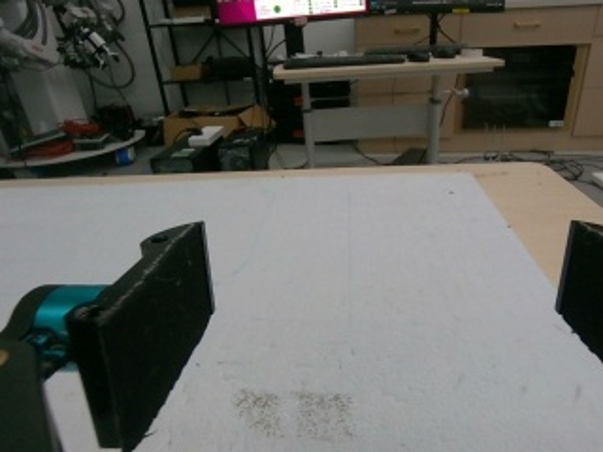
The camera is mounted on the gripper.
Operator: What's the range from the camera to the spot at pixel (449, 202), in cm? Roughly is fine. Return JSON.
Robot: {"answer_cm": 35}
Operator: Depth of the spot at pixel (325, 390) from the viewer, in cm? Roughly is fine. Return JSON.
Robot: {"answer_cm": 18}
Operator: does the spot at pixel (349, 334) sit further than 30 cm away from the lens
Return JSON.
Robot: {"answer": false}
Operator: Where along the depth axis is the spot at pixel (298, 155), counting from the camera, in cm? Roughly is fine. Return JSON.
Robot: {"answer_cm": 266}
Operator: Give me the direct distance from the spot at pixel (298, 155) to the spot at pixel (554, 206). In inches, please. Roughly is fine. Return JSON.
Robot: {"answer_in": 92}
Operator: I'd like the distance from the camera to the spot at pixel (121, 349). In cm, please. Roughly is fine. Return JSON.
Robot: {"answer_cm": 7}
